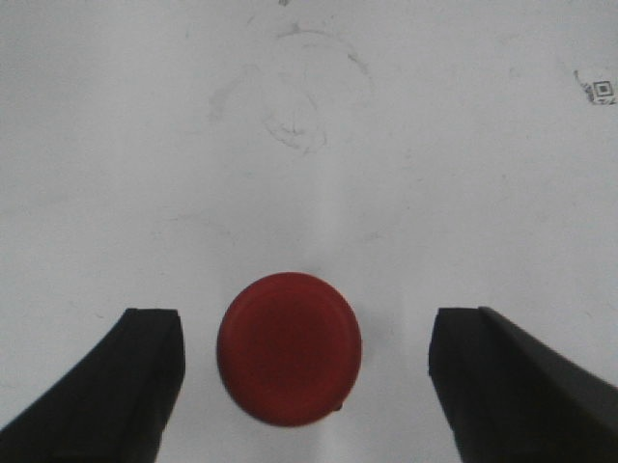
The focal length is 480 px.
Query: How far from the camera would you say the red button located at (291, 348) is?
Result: The red button located at (291, 348) sits about 0.149 metres away.
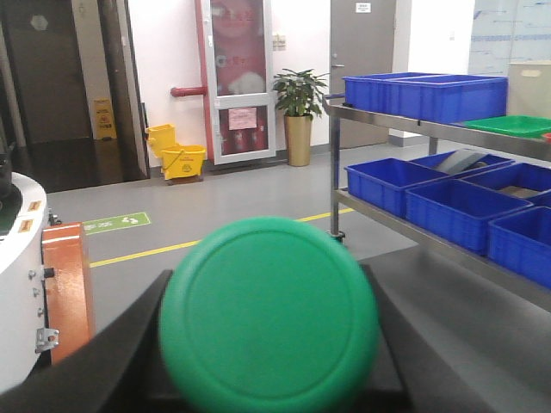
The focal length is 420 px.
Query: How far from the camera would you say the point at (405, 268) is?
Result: The point at (405, 268) sits about 2.375 metres away.
